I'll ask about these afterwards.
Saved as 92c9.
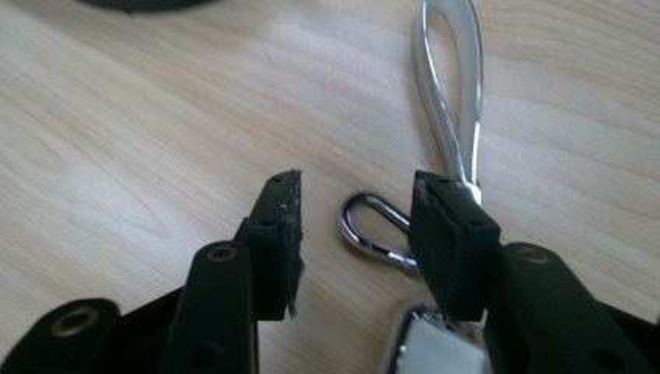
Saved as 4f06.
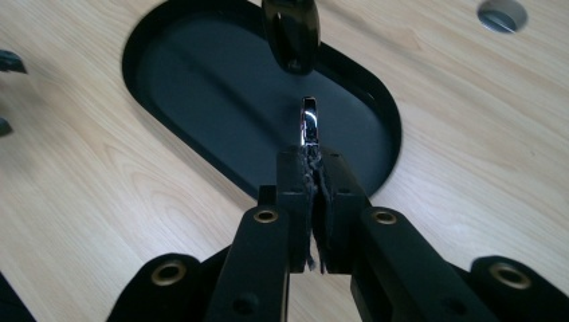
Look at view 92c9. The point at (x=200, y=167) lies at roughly 13 cm from the camera.
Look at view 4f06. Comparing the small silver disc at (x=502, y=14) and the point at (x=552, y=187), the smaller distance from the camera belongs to the point at (x=552, y=187).
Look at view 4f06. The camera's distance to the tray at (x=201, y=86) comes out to 31 cm.
